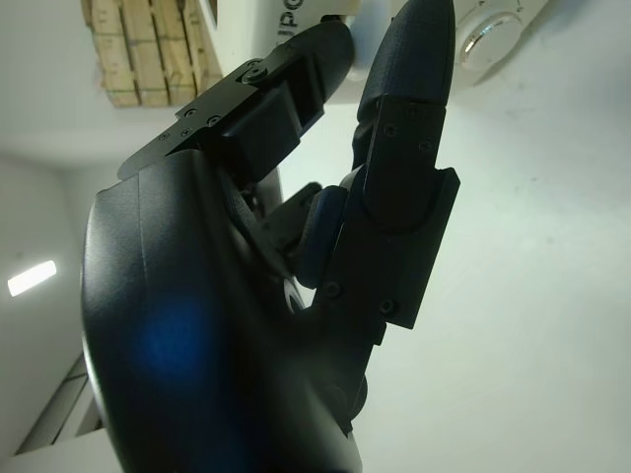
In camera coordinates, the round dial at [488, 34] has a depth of 12.3 centimeters.
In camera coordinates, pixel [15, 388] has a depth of 244.9 centimeters.
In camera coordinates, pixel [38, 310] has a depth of 275.1 centimeters.
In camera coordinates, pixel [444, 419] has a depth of 28.3 centimeters.
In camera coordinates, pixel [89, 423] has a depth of 235.7 centimeters.
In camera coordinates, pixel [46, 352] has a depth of 278.4 centimeters.
